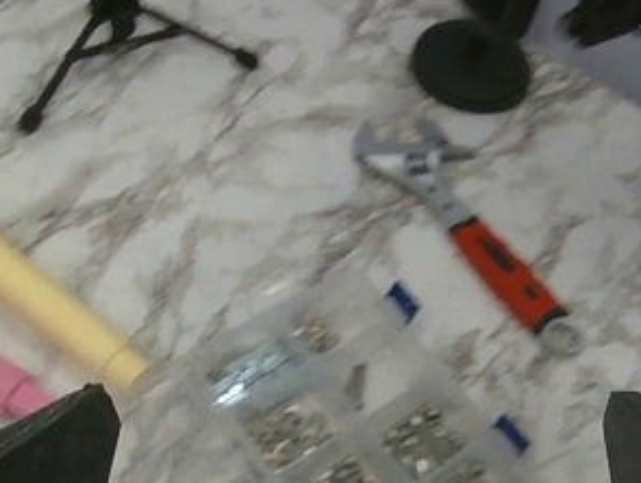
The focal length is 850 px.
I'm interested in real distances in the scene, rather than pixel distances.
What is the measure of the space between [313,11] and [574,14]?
473 millimetres

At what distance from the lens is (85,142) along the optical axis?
69.0 cm

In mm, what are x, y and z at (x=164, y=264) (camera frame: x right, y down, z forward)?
(-111, 17, 625)

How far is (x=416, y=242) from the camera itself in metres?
0.650

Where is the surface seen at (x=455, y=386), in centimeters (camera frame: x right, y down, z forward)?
(9.2, 9.8, 56.7)

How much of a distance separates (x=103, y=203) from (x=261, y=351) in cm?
17.5

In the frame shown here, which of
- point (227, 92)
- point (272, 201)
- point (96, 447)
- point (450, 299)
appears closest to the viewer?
point (96, 447)

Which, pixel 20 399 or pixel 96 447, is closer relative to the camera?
pixel 96 447

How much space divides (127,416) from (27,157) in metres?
0.236

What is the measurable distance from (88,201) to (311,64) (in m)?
0.233

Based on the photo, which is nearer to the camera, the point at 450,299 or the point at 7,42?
the point at 450,299

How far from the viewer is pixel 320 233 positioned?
650 mm

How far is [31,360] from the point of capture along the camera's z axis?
0.573 meters

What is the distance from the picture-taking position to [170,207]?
65.6 centimetres

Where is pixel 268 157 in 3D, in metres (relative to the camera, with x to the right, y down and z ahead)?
(-0.040, -0.065, 0.693)

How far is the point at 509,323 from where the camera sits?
61.2 cm

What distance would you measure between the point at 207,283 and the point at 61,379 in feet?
0.387

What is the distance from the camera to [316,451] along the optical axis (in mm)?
538

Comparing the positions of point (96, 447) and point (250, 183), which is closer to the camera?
point (96, 447)

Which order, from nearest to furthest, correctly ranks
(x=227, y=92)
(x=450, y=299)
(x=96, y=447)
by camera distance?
1. (x=96, y=447)
2. (x=450, y=299)
3. (x=227, y=92)

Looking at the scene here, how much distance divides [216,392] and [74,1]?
413 mm

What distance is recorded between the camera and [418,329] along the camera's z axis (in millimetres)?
604

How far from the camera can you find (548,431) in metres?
0.561
